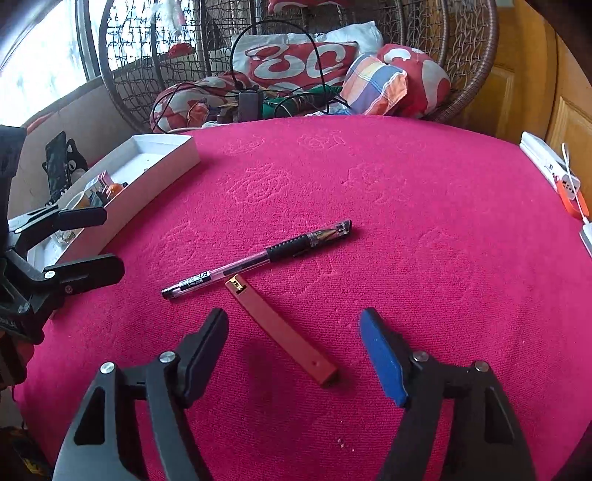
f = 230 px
The spot at pixel (189, 392) has a depth from the camera of 0.059 m.
Judging by eye, the spot at pixel (175, 233) is 0.191 m from the camera.
Straight-line distance, the spot at pixel (189, 392) to the spot at pixel (347, 90): 0.597 m.
In this photo, of the spot at pixel (347, 90) and the spot at pixel (264, 443), the one closer to the camera is the spot at pixel (264, 443).
The spot at pixel (322, 156) is at a depth of 0.238 m.
Relative to the camera, the spot at pixel (114, 352) sits at a depth of 0.121 m.
Looking through the camera, the spot at pixel (309, 278) is about 0.143 m away.
